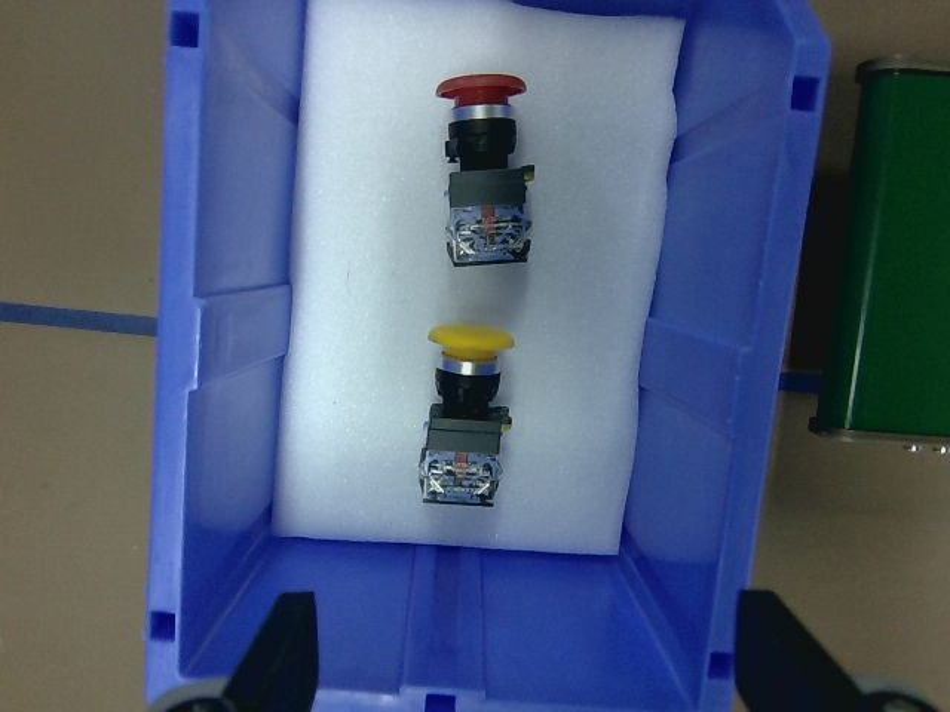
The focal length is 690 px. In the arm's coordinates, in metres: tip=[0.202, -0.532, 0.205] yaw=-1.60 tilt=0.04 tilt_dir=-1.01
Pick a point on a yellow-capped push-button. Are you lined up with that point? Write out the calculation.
Yellow-capped push-button: at (468, 420)
Where the gripper would land: (498, 458)
Gap right in the picture ≈ -0.013 m
Gap up in the picture ≈ 0.017 m
Picture right, in the arm's axes = (cos(yaw), sin(yaw)) = (cos(-1.60), sin(-1.60)) = (-0.029, -1.000)
Picture up, in the arm's axes = (-sin(yaw), cos(yaw)) = (1.000, -0.029)
Move = gap right × picture right + gap up × picture up = -0.013 × (-0.029, -1.000) + 0.017 × (1.000, -0.029) = (0.017, 0.013) m
Target = tip + move = (0.202, -0.532) + (0.017, 0.013) = (0.219, -0.519) m
Distance to move = √(0.017² + 0.013²) = 0.021 m
Lined up (within 0.02 m)? 0.021 ≥ 0.02, so no
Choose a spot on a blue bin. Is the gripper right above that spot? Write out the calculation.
Blue bin: at (223, 447)
Where the gripper would land: (498, 458)
Gap right in the picture ≈ -0.106 m
Gap up in the picture ≈ 0.017 m
Picture right, in the arm's axes = (cos(yaw), sin(yaw)) = (cos(-1.60), sin(-1.60)) = (-0.029, -1.000)
Picture up, in the arm's axes = (-sin(yaw), cos(yaw)) = (1.000, -0.029)
Move = gap right × picture right + gap up × picture up = -0.106 × (-0.029, -1.000) + 0.017 × (1.000, -0.029) = (0.020, 0.106) m
Target = tip + move = (0.202, -0.532) + (0.020, 0.106) = (0.222, -0.426) m
Distance to move = √(0.020² + 0.106²) = 0.108 m
Lined up (within 0.02 m)? 0.108 ≥ 0.02, so no
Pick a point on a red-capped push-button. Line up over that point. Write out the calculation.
Red-capped push-button: at (484, 166)
Where the gripper would land: (498, 458)
Gap right in the picture ≈ -0.005 m
Gap up in the picture ≈ 0.126 m
Picture right, in the arm's axes = (cos(yaw), sin(yaw)) = (cos(-1.60), sin(-1.60)) = (-0.029, -1.000)
Picture up, in the arm's axes = (-sin(yaw), cos(yaw)) = (1.000, -0.029)
Move = gap right × picture right + gap up × picture up = -0.005 × (-0.029, -1.000) + 0.126 × (1.000, -0.029) = (0.126, 0.001) m
Target = tip + move = (0.202, -0.532) + (0.126, 0.001) = (0.328, -0.531) m
Distance to move = √(0.126² + 0.001²) = 0.126 m
Lined up to begin with (within 0.02 m)? 0.126 ≥ 0.02, so no
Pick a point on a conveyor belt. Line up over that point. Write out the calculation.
Conveyor belt: at (891, 224)
Where the gripper would land: (498, 458)
Gap right in the picture ≈ 0.165 m
Gap up in the picture ≈ 0.099 m
Picture right, in the arm's axes = (cos(yaw), sin(yaw)) = (cos(-1.60), sin(-1.60)) = (-0.029, -1.000)
Picture up, in the arm's axes = (-sin(yaw), cos(yaw)) = (1.000, -0.029)
Move = gap right × picture right + gap up × picture up = 0.165 × (-0.029, -1.000) + 0.099 × (1.000, -0.029) = (0.094, -0.168) m
Target = tip + move = (0.202, -0.532) + (0.094, -0.168) = (0.296, -0.700) m
Distance to move = √(0.094² + (-0.168)²) = 0.193 m
Lined up to begin with (within 0.02 m)? 0.193 ≥ 0.02, so no
